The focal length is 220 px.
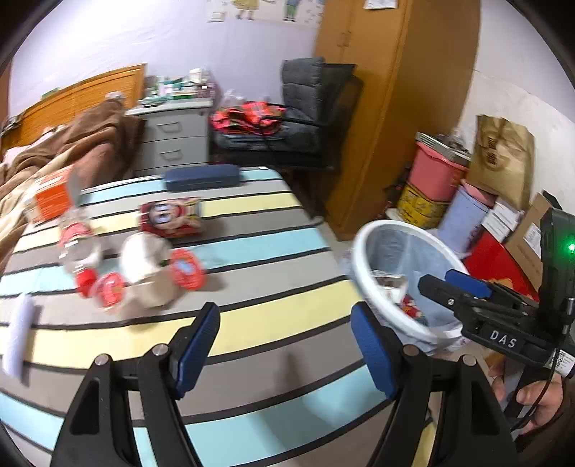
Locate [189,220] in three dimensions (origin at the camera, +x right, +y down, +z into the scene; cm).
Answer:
(-11.2, -3.2, 24.4)

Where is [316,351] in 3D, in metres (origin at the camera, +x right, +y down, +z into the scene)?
(0.030, 0.098, 0.190)

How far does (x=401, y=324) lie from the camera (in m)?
0.214

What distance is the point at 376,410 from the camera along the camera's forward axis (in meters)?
0.147

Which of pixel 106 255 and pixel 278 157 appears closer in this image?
pixel 106 255

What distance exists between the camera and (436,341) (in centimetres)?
19.9

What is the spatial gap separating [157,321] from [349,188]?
3.015ft

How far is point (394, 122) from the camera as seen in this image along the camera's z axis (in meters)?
0.684

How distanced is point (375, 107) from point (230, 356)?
2.936 feet

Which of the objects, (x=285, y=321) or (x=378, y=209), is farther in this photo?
(x=378, y=209)

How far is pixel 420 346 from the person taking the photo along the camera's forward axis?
8.44 inches

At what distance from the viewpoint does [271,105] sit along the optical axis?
0.959m

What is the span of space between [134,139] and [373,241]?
38.17 inches

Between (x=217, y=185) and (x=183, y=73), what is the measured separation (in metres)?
1.155

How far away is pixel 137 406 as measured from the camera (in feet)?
0.382

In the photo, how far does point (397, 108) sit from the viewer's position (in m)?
0.639

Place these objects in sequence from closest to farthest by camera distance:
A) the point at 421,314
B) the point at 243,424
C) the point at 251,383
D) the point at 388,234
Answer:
the point at 243,424
the point at 251,383
the point at 421,314
the point at 388,234

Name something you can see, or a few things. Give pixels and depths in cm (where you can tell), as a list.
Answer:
- clear plastic bottle [78, 240]
- red can [169, 217]: 23.4 cm
- chair [287, 133]: 78.1 cm
- orange box [52, 195]
- crumpled paper wrapper [146, 272]: 17.6 cm
- white paper [15, 334]
